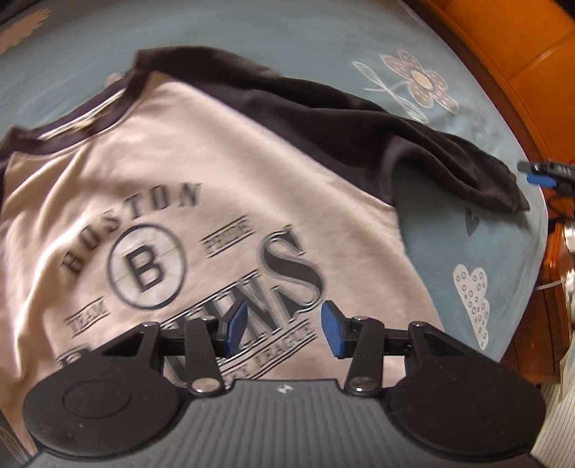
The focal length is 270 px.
the spot at column 237, row 59 vs the blue bed sheet at pixel column 306, row 32 farther ... the blue bed sheet at pixel column 306, row 32
estimated depth of the spot at column 399, row 76 ... 0.33m
depth at the beige sweatshirt at pixel column 201, row 201 ... 0.20m
the spot at column 308, row 98 depth ... 0.23m
the spot at column 365, row 131 depth estimate ... 0.24m
more distant of the spot at column 253, row 308 / the spot at column 267, row 56 ... the spot at column 267, row 56
the spot at column 326, row 144 z-depth ... 0.23m
